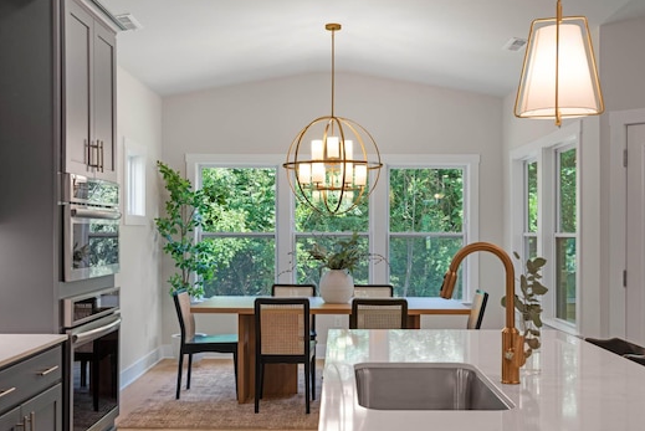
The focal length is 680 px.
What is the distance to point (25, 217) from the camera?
116 inches

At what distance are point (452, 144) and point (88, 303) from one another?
4.77m

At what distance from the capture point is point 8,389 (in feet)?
8.08

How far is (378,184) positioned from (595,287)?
3008 millimetres

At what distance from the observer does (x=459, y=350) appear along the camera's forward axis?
2420mm

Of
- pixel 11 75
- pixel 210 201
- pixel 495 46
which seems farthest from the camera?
pixel 210 201

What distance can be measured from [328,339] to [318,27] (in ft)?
11.4

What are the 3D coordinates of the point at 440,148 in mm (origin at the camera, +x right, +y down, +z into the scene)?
(1236, -702, 7128)

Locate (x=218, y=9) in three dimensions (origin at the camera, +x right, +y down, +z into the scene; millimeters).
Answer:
(-728, -1438, 4789)

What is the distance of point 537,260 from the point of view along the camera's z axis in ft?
6.29

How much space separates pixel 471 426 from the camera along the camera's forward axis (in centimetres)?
143

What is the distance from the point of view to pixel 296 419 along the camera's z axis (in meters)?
4.79

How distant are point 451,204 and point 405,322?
2604 mm

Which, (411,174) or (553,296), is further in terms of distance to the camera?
(411,174)

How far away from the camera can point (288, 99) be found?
23.4 feet

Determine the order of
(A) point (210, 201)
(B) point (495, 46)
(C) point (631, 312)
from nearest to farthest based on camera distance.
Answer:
(C) point (631, 312), (B) point (495, 46), (A) point (210, 201)

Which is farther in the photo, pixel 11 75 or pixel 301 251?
pixel 301 251

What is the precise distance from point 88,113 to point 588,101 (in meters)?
2.32

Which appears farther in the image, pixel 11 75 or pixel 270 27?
pixel 270 27

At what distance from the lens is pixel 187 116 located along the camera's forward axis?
23.4 ft

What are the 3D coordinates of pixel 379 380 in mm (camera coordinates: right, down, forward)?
(181, 524, 2145)

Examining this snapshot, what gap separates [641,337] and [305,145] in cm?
392

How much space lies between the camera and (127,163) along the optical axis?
6007 mm
